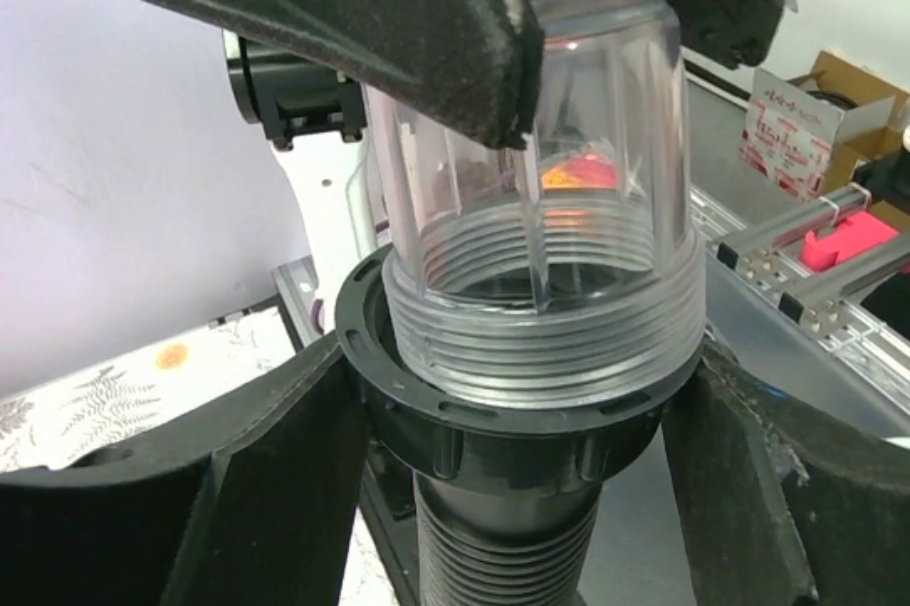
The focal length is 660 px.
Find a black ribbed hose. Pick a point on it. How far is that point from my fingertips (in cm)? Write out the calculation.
Where the fingertips would meet: at (518, 334), depth: about 14.9 cm
Black ribbed hose: at (501, 558), depth: about 13.0 cm
Ahead = object depth - fingertip depth = 13.0 - 14.9 = -1.9 cm
Right of the fingertips: about -0.3 cm
Down from the fingertips: about 4.2 cm
Straight-line distance = sqrt(ahead^2 + right^2 + down^2) = sqrt((-1.9)^2 + (-0.3)^2 + 4.2^2) = 4.6 cm
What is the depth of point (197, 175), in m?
0.706
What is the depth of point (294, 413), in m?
0.095
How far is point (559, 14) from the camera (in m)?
0.087
